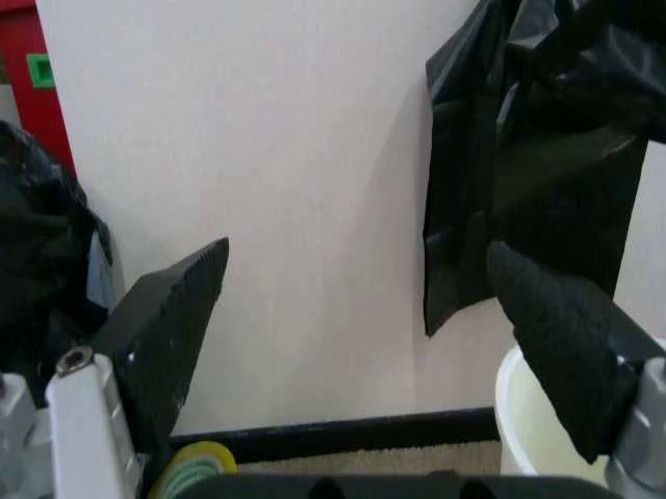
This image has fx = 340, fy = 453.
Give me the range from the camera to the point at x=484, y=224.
19.5 inches
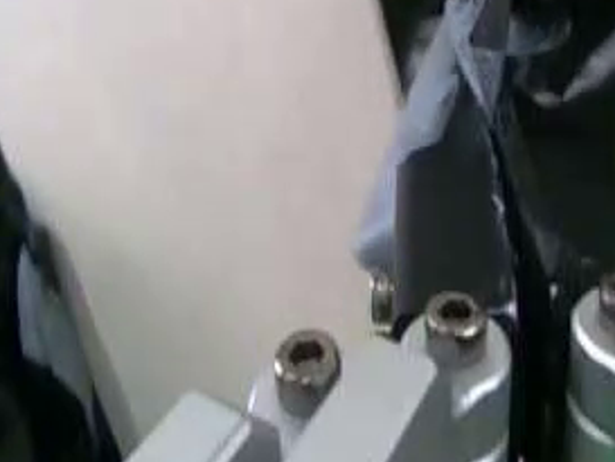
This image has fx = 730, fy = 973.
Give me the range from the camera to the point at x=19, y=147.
27.4 inches
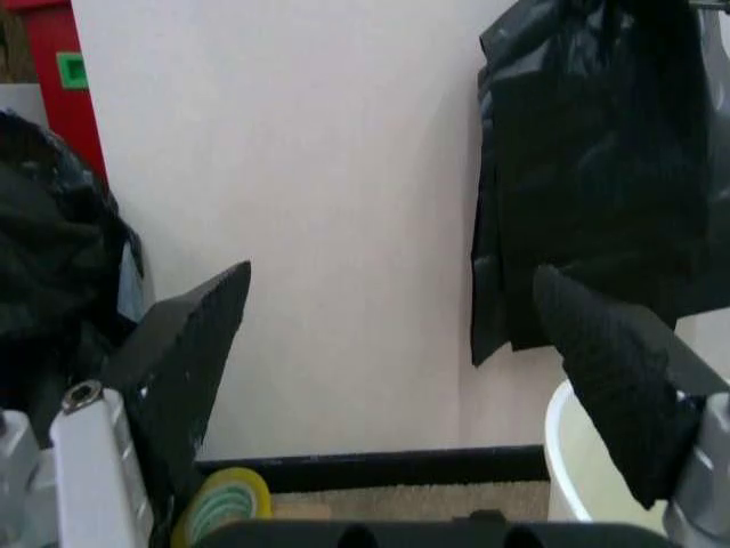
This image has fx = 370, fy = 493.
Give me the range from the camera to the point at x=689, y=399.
2.7 inches
